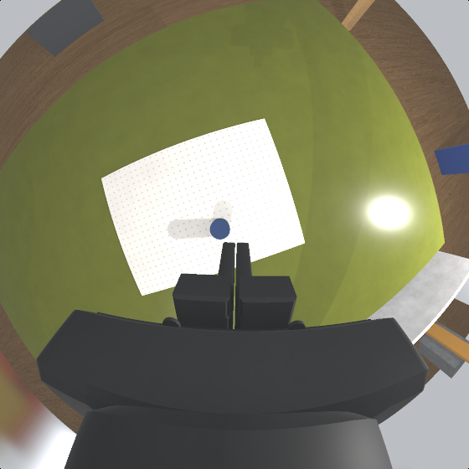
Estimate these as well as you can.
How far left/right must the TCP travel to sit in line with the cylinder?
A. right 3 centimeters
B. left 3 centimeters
B
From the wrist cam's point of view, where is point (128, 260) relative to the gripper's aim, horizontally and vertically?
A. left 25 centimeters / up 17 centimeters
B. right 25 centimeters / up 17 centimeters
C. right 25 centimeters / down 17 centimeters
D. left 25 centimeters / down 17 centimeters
D
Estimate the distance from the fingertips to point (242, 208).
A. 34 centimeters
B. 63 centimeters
A
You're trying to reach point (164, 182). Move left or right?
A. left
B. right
A
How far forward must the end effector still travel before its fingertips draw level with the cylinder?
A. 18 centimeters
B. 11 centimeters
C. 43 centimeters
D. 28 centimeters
D
